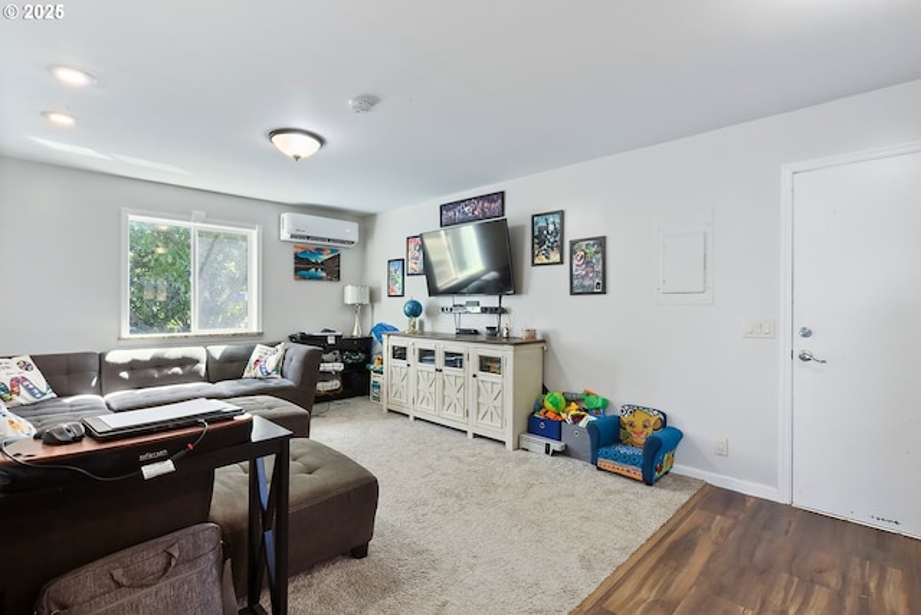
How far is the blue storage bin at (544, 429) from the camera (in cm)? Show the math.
Endpoints: (527, 422), (561, 431)
Real size ~ 28.7 cm
Size in pixels = sqrt((561 - 527)**2 + (431 - 422)**2) = 35 px
Focal length ~ 450 px
Depth = focal length * real size / size in pixels = 450 * 28.7 / 35 = 369.0 cm
